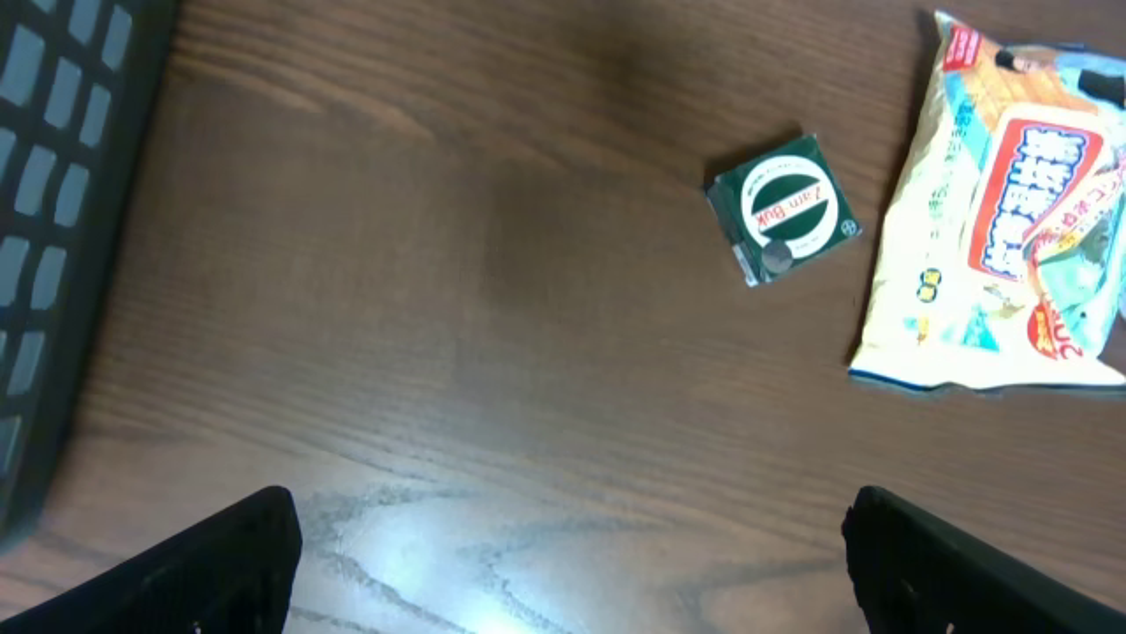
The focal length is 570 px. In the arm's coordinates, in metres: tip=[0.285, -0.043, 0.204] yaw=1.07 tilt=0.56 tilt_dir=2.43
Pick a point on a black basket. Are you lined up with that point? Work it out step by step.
Black basket: pixel (83, 46)
Spot straight below the gripper: (512, 417)
Error right in the picture ≈ -0.178 m
Error up in the picture ≈ 0.153 m
Picture right, in the arm's axes = (cos(yaw), sin(yaw)) = (cos(1.07), sin(1.07)) = (0.480, 0.877)
Picture up, in the arm's axes = (-sin(yaw), cos(yaw)) = (-0.877, 0.480)
Move = error right · picture right + error up · picture up = -0.178 · (0.480, 0.877) + 0.153 · (-0.877, 0.480) = (-0.220, -0.083) m
Target = tip + move = (0.285, -0.043) + (-0.220, -0.083) = (0.065, -0.126) m
Distance to move = √((-0.220)² + (-0.083)²) = 0.235 m
Lined up (within 0.02 m)? 0.235 ≥ 0.02, so no
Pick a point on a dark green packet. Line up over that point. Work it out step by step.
Dark green packet: pixel (780, 203)
Spot straight below the gripper: (512, 417)
Error right in the picture ≈ 0.138 m
Error up in the picture ≈ 0.115 m
Picture right, in the arm's axes = (cos(yaw), sin(yaw)) = (cos(1.07), sin(1.07)) = (0.480, 0.877)
Picture up, in the arm's axes = (-sin(yaw), cos(yaw)) = (-0.877, 0.480)
Move = error right · picture right + error up · picture up = 0.138 · (0.480, 0.877) + 0.115 · (-0.877, 0.480) = (-0.035, 0.176) m
Target = tip + move = (0.285, -0.043) + (-0.035, 0.176) = (0.250, 0.133) m
Distance to move = √((-0.035)² + 0.176²) = 0.179 m
Lined up to begin with (within 0.02 m)? 0.179 ≥ 0.02, so no
